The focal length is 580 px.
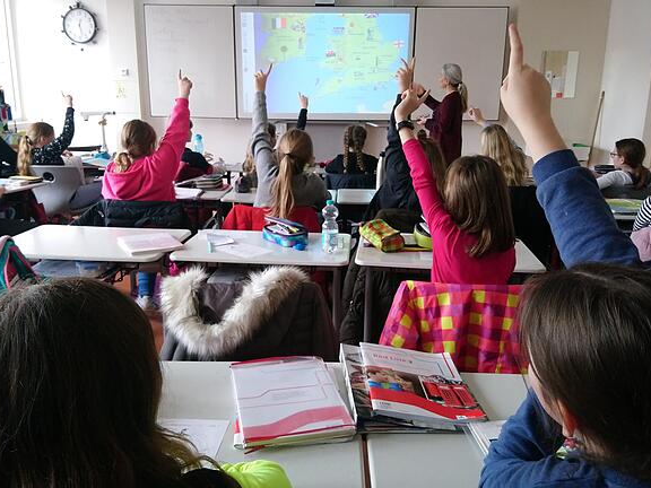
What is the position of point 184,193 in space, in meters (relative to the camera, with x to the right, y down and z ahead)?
(-1.07, -0.38, 4.41)

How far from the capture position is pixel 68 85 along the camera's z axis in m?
7.55

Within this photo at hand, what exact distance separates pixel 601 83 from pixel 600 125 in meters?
0.52

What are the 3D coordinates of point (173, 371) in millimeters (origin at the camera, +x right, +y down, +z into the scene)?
(-417, 349, 1587)

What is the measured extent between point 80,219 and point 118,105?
4223 mm

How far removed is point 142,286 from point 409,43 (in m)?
4.87

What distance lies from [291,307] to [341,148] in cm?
586

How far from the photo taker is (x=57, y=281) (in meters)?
0.81

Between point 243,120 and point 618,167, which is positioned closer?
point 618,167

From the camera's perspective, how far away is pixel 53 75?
24.7 ft

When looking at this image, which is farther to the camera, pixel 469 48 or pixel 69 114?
pixel 469 48

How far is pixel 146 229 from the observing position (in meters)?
3.23

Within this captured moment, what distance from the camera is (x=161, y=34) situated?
703 centimetres

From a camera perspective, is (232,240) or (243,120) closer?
(232,240)

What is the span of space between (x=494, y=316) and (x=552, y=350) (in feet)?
3.43

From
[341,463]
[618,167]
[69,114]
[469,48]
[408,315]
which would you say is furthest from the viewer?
[469,48]

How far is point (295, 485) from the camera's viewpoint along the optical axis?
113 cm

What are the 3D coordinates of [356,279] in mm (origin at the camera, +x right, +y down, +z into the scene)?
(154, 178, 2904)

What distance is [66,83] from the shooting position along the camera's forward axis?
297 inches

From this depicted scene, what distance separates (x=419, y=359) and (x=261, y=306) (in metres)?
0.48

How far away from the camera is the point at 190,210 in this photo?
183 inches

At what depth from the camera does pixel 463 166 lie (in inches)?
86.6

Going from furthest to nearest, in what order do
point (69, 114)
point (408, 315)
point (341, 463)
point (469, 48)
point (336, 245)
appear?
point (469, 48)
point (69, 114)
point (336, 245)
point (408, 315)
point (341, 463)
